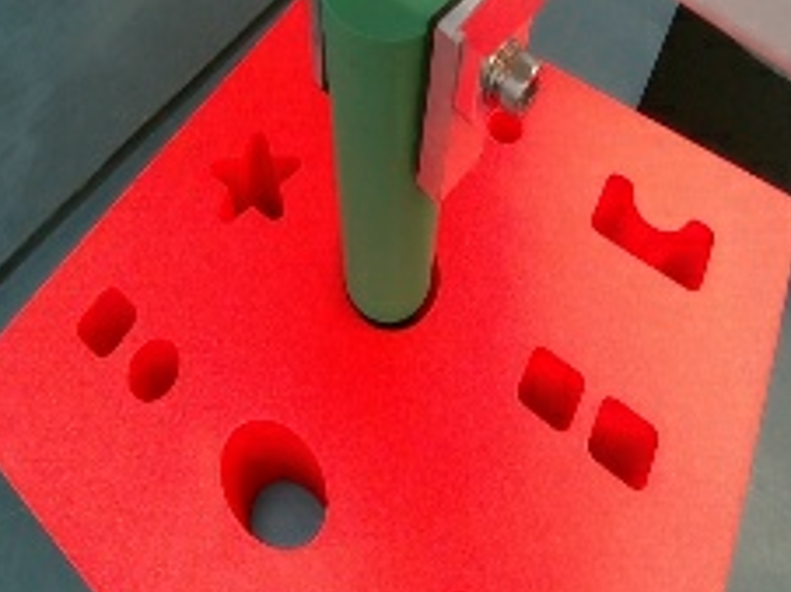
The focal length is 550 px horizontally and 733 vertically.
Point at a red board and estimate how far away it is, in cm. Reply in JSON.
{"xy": [551, 464], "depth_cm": 17.1}
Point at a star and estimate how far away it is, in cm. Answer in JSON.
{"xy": [253, 176], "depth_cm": 24.4}
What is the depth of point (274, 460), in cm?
20.2
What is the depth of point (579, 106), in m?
0.239
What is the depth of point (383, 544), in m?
0.162
